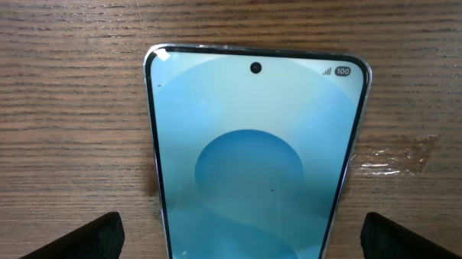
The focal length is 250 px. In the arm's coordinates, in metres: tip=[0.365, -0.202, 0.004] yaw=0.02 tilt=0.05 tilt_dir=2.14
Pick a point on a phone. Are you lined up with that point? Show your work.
Phone: pixel (256, 168)
Spot straight below the gripper: (243, 214)
Error right in the picture ≈ 0.004 m
Error up in the picture ≈ 0.022 m
Picture right, in the arm's axes = (cos(yaw), sin(yaw)) = (cos(0.02), sin(0.02)) = (1.000, 0.020)
Picture up, in the arm's axes = (-sin(yaw), cos(yaw)) = (-0.020, 1.000)
Move = error right × picture right + error up × picture up = 0.004 × (1.000, 0.020) + 0.022 × (-0.020, 1.000) = (0.004, 0.022) m
Target = tip + move = (0.365, -0.202) + (0.004, 0.022) = (0.369, -0.180) m
Distance to move = √(0.004² + 0.022²) = 0.022 m
Lined up (within 0.02 m)? 0.022 ≥ 0.02, so no
